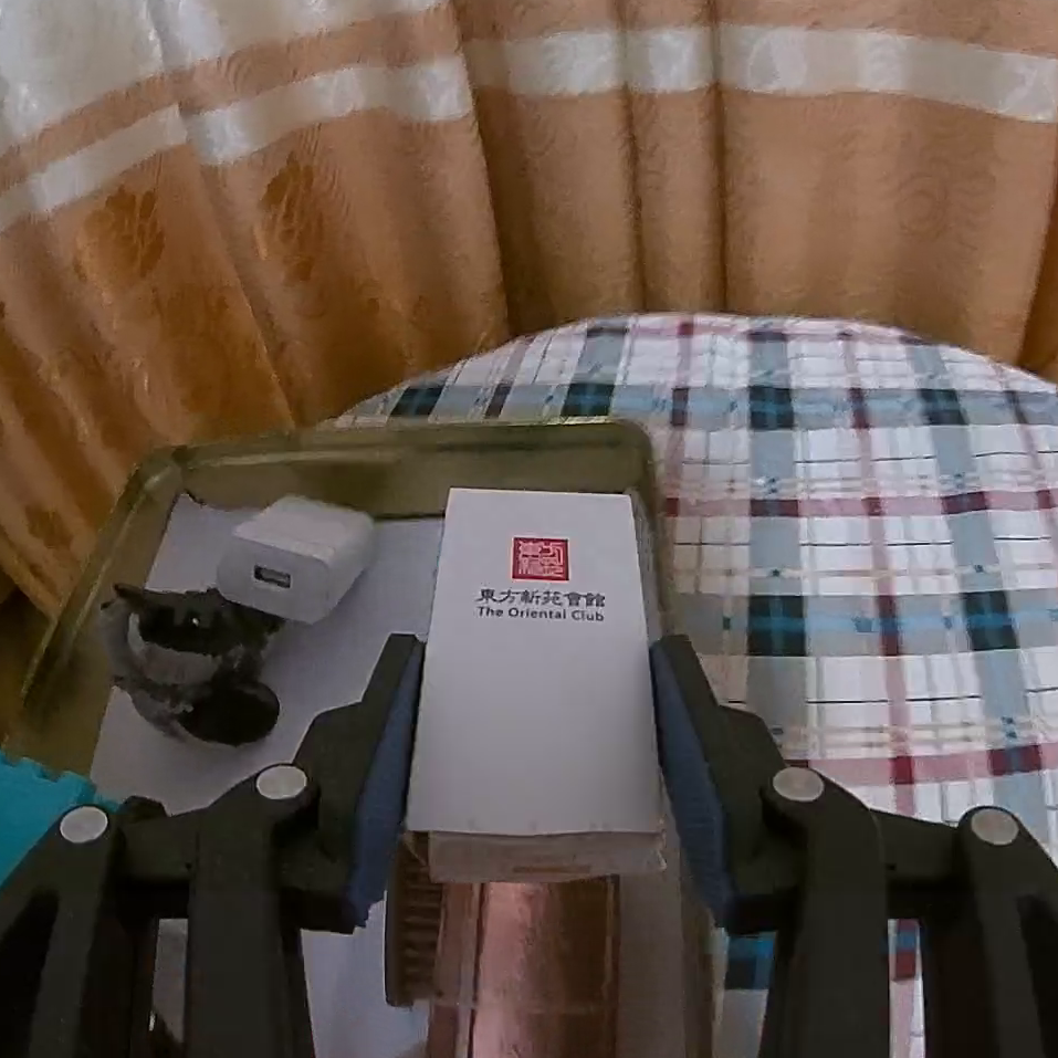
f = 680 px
how wide would u say the white box at (534,781) is
[cm] Use a full sentence.
The physical width of the white box at (534,781) comes out to 3.8 cm.

Depth to the white box at (534,781), please. [cm] Use a full sentence.
The camera is separated from the white box at (534,781) by 9.7 cm.

The white box at (534,781) is how far from the plaid cloth at (964,586)? [cm] Use a full sentence.
The 3D distance between the plaid cloth at (964,586) and the white box at (534,781) comes to 19.6 cm.

How much distance separates the camera from the plaid cloth? [cm] Use a full sentence.
Relative to the camera, the plaid cloth sits at a depth of 21.1 cm.

